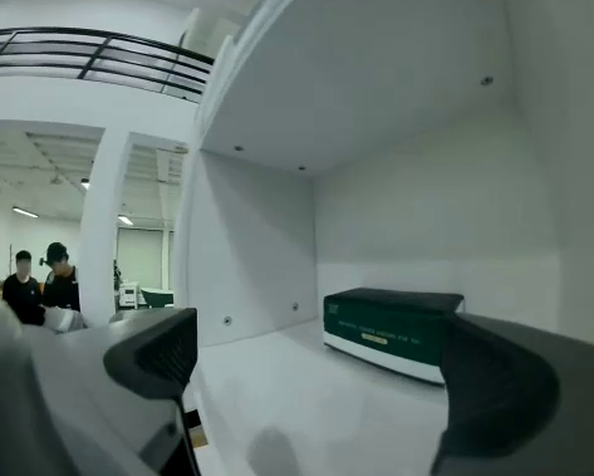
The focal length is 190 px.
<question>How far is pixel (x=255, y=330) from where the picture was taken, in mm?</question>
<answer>Estimated at 299mm.</answer>
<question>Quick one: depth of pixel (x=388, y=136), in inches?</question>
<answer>9.0in, roughly.</answer>
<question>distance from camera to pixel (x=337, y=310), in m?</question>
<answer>Its depth is about 0.230m.</answer>
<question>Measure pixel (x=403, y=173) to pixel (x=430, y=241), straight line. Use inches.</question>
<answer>About 4.1in.</answer>
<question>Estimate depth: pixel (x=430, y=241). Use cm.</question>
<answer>Its depth is about 21.2cm.</answer>
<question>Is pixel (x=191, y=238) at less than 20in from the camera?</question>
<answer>Yes.</answer>
